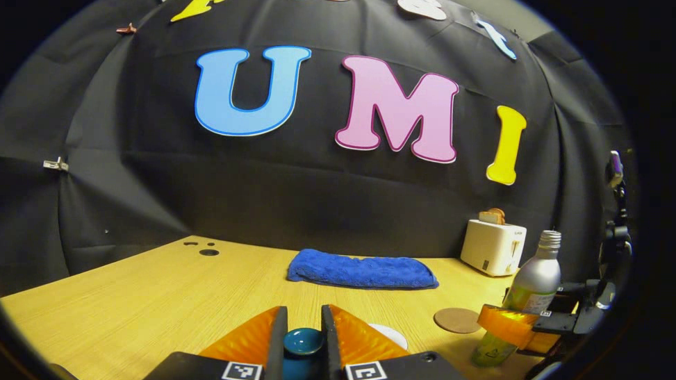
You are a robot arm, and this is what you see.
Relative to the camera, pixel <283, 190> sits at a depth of 23.1 in.
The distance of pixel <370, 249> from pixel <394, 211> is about 5.9 in.
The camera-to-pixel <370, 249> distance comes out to 25.5 in.
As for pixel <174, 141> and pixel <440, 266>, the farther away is pixel <440, 266>.
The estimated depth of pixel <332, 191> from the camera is 23.6 in.
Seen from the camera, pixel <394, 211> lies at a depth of 24.8 in.
